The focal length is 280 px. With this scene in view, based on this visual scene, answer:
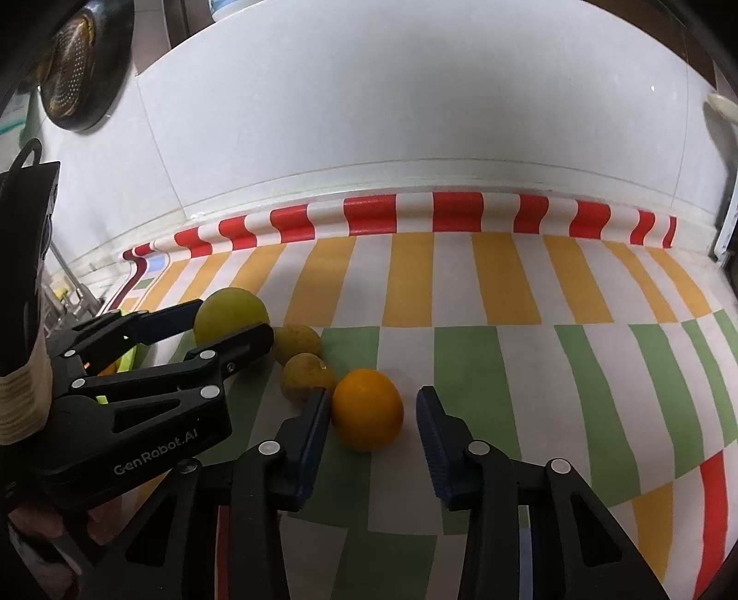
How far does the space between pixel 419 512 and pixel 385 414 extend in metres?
0.05

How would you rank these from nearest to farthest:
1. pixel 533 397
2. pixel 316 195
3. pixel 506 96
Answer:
pixel 533 397 → pixel 506 96 → pixel 316 195

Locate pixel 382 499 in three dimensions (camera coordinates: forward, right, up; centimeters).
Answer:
(10.6, 0.4, -7.9)

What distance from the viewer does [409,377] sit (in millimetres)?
147

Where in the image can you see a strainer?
(79, 69)

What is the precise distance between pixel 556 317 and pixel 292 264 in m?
0.21

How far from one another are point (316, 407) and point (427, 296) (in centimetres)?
11.5

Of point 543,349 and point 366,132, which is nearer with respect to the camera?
point 543,349

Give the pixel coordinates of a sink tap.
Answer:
[69, 286]

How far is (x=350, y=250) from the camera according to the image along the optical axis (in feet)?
0.78

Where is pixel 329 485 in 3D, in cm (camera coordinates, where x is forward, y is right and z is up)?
(11.3, -2.0, -7.6)

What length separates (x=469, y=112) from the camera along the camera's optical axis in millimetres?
177

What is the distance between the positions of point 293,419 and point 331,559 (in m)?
0.07

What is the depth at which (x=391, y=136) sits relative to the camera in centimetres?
20.2

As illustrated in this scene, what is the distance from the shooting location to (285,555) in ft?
0.29

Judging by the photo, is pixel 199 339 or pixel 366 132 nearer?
pixel 199 339

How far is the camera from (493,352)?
5.88 inches

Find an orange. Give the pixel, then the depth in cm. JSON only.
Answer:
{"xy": [368, 409], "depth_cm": 10.7}

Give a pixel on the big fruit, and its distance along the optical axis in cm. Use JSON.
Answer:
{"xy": [231, 314], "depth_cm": 14.0}

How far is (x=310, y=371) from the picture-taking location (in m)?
0.13

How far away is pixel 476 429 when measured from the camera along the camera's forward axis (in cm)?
12.2
